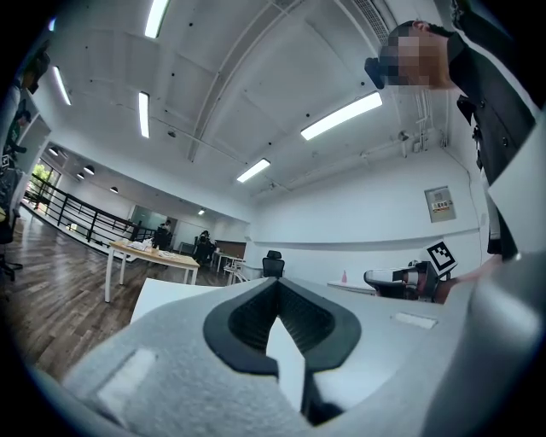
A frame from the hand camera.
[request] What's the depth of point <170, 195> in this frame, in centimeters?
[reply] 316.9 centimeters
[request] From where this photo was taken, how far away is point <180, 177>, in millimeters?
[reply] 3343 millimeters
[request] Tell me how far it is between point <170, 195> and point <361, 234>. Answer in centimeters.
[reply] 494.2 centimeters
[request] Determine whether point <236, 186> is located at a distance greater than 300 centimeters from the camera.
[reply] yes
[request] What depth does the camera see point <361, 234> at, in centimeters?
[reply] 213.5 centimeters
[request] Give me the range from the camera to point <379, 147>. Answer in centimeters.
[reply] 185.4 centimeters
